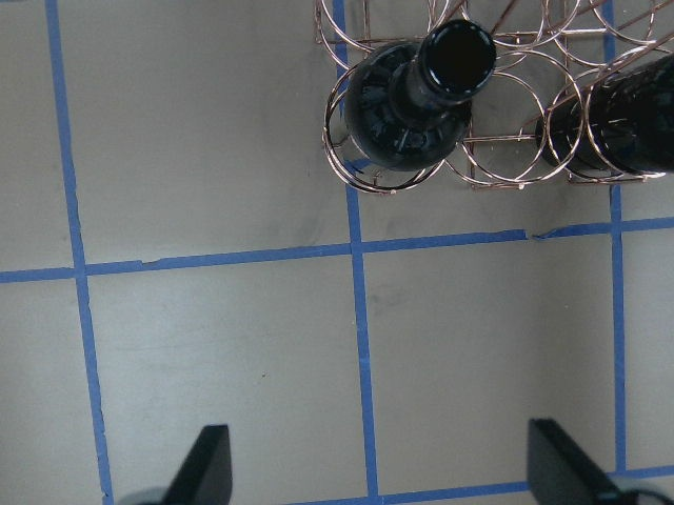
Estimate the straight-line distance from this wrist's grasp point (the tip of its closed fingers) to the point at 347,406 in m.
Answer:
0.30

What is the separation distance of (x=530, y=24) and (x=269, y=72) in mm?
231

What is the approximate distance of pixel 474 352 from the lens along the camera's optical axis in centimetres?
44.7

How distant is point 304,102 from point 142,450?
347 mm

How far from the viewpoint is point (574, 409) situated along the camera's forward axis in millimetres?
455

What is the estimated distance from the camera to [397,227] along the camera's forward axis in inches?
17.13

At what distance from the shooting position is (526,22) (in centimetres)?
42.4

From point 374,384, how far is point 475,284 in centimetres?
13.0

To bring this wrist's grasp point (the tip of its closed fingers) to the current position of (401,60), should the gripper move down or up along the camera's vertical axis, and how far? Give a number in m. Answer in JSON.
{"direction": "up", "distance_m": 0.159}

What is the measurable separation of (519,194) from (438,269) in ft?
0.33

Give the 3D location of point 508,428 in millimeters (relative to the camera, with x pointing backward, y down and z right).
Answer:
(-454, 168, 154)

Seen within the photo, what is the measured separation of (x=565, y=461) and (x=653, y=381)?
0.42 meters

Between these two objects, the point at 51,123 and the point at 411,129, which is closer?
the point at 411,129

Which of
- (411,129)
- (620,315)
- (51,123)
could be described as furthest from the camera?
(620,315)

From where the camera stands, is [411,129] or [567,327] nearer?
[411,129]

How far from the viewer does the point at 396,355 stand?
44.5cm

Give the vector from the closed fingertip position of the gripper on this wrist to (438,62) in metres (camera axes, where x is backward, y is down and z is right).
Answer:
(-0.016, -0.128, 0.024)

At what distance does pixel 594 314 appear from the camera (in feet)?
1.47

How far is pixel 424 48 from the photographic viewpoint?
177 mm

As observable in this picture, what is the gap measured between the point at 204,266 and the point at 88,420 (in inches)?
6.96

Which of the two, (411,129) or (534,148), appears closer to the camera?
(411,129)

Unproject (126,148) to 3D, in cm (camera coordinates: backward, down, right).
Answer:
(-42.1, -8.7, -18.7)

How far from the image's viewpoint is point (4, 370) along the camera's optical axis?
1.423ft

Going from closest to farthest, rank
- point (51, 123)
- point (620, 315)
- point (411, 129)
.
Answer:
point (411, 129), point (51, 123), point (620, 315)

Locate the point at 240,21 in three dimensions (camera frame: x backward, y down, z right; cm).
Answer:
(-41.5, -19.5, -8.8)

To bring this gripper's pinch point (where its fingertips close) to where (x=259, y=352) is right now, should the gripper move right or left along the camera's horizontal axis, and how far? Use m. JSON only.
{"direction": "left", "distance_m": 0.087}

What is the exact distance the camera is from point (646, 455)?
0.46m
